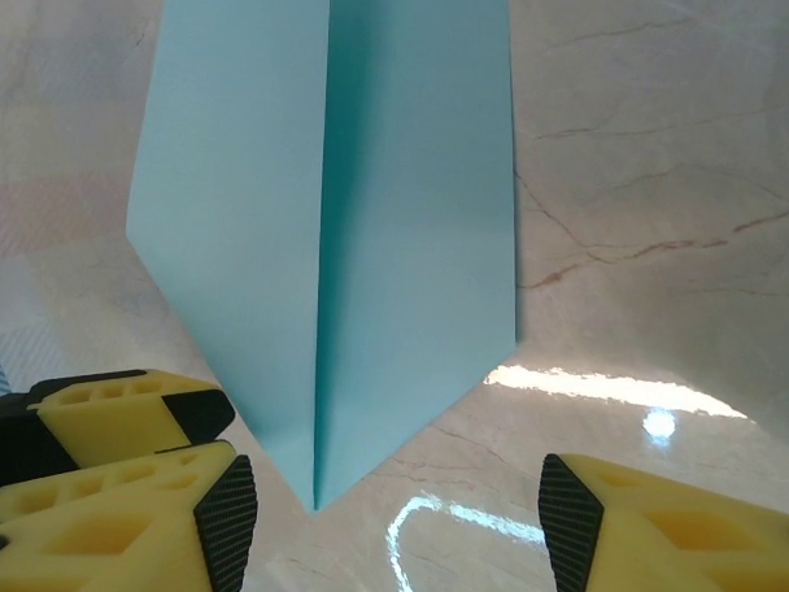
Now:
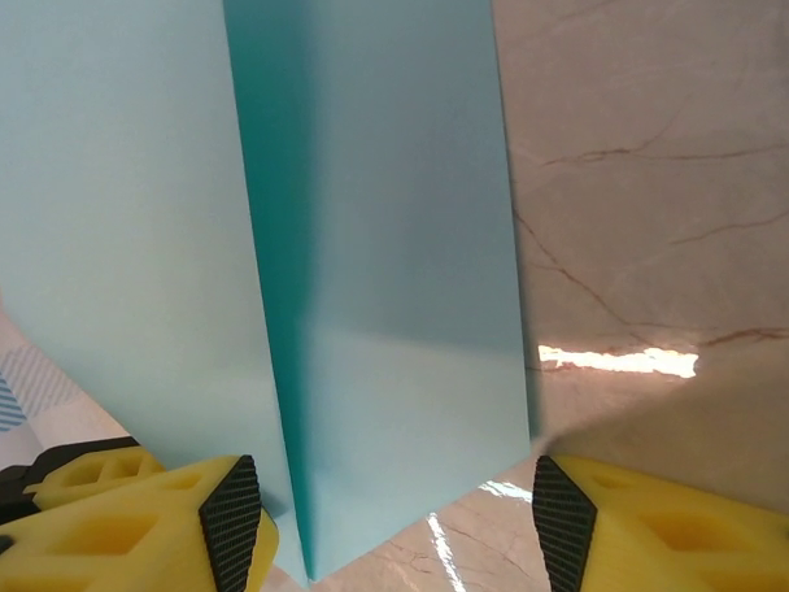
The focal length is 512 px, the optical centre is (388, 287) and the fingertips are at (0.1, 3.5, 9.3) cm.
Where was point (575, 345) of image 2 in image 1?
[550, 266]
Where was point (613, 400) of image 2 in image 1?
[574, 305]
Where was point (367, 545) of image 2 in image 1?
[370, 466]
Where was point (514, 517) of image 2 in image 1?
[499, 412]
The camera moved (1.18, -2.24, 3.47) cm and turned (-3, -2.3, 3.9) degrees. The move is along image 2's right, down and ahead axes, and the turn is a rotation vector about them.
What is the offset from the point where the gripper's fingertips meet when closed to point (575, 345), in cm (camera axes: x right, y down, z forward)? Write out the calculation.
Same point in image 1: (550, 266)
Lens distortion: small
Without the rotation = (550, 266) rotated by (3, 2.3, -3.9) degrees = (571, 227)
Disparity in y = 227 − 345 = -118 px
Pixels from centre = 227 − 287 = -60 px
Depth = (focal length × move down − pixels from centre × move ahead) ÷ disparity = (512 × (-2.24) − (-60) × 3.47) ÷ (-118) = (-1146.88 − (-208.2)) ÷ (-118) = -938.68 ÷ (-118) = 8.0 cm
Right of the camera = (x − centre x) × depth ÷ focal length = (575 − 388) × 8.0 ÷ 512 = 2.9 cm
Down from the camera = (y − centre y) × depth ÷ focal length = (345 − 287) × 8.0 ÷ 512 = 0.9 cm
From the fingertips = (right, down, depth) − fingertips = (2.9, 0.9, 8.0) − (0.1, 3.5, 9.3) = (2.8, -2.6, -1.3) cm
Is that point where the fingertips would close? no
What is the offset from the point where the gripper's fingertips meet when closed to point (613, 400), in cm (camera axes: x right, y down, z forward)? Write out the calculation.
Same point in image 1: (574, 305)
Lens distortion: small
Without the rotation = (574, 305) rotated by (3, 2.3, -3.9) degrees = (598, 265)
Disparity in y = 265 − 400 = -135 px
Pixels from centre = 265 − 287 = -22 px
Depth = (focal length × move down − pixels from centre × move ahead) ÷ disparity = (512 × (-2.24) − (-22) × 3.47) ÷ (-135) = (-1146.88 − (-76.34)) ÷ (-135) = -1070.54 ÷ (-135) = 7.9 cm
Right of the camera = (x − centre x) × depth ÷ focal length = (613 − 388) × 7.9 ÷ 512 = 3.5 cm
Down from the camera = (y − centre y) × depth ÷ focal length = (400 − 287) × 7.9 ÷ 512 = 1.7 cm
From the fingertips = (right, down, depth) − fingertips = (3.5, 1.7, 7.9) − (0.1, 3.5, 9.3) = (3.4, -1.8, -1.4) cm
Is that point where the fingertips would close? no
